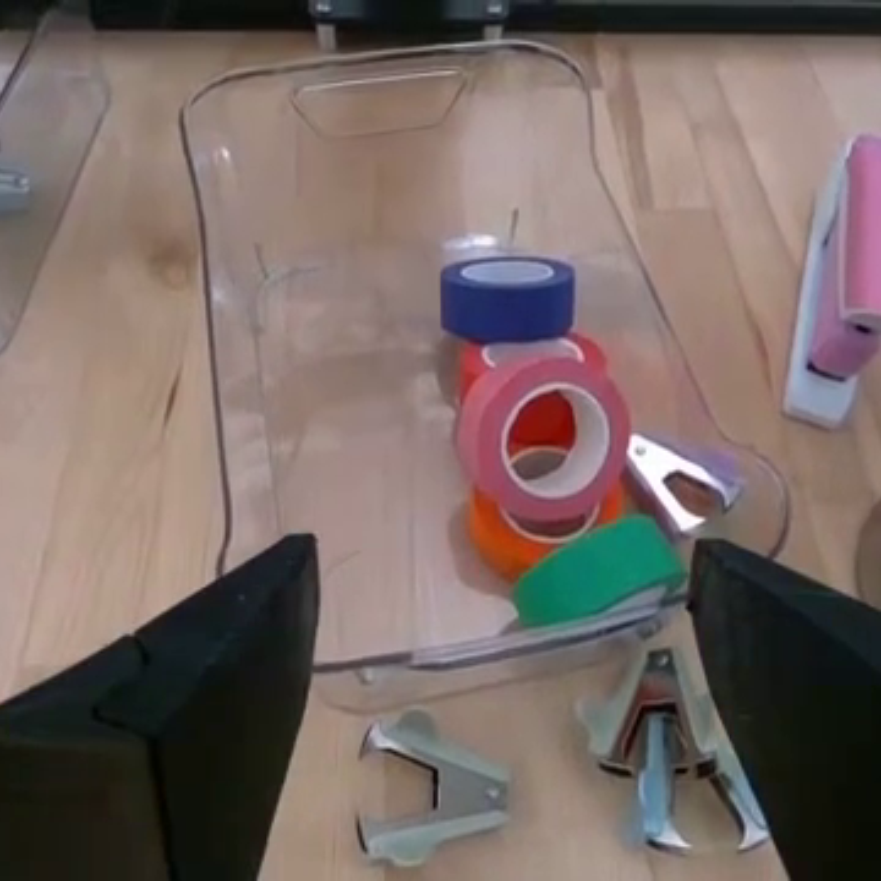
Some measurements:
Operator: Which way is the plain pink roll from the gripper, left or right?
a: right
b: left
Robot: a
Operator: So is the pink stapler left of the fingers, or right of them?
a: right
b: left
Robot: a
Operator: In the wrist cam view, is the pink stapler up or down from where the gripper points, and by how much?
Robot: 0.4 in up
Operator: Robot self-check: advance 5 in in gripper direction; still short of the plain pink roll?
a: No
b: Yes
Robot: b
